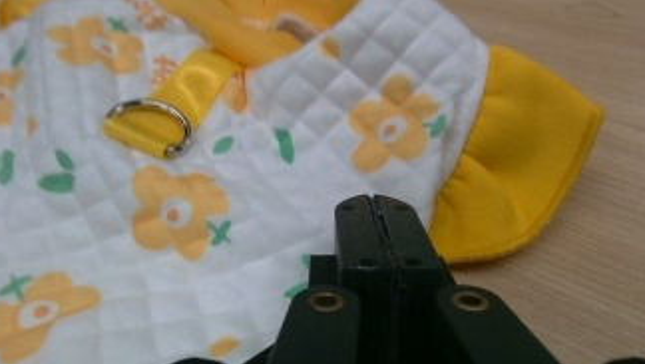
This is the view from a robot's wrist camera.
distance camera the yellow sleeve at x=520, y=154 4.9 in
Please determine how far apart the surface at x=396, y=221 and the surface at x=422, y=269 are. 0.7 in
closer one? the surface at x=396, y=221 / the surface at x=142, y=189 the surface at x=396, y=221
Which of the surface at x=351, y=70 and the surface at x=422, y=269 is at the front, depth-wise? the surface at x=422, y=269
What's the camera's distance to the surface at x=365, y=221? 3.6 in
